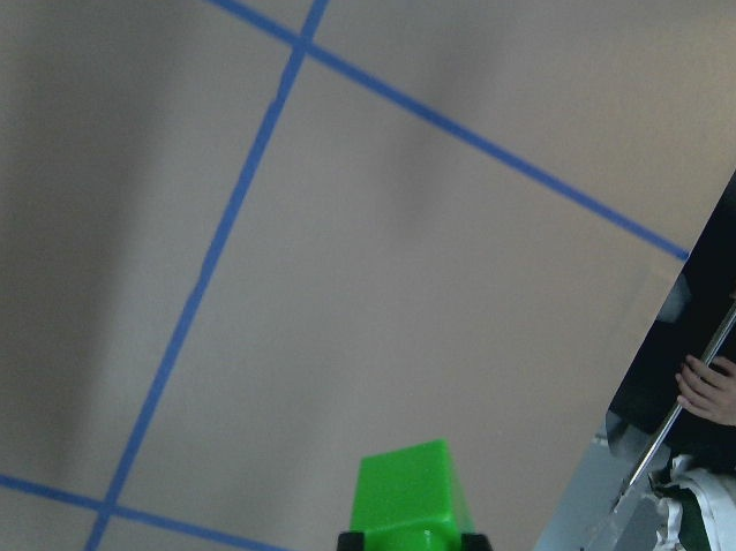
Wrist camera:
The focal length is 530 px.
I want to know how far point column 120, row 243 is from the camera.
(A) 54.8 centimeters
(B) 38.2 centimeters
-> B
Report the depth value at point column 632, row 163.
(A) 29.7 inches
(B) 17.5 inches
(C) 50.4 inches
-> B
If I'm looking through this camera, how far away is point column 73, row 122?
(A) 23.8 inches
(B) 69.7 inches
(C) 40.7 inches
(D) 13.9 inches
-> D
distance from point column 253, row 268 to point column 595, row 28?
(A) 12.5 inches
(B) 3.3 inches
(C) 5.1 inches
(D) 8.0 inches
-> A
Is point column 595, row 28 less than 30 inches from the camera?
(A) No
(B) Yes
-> B
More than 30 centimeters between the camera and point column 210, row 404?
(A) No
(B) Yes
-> B
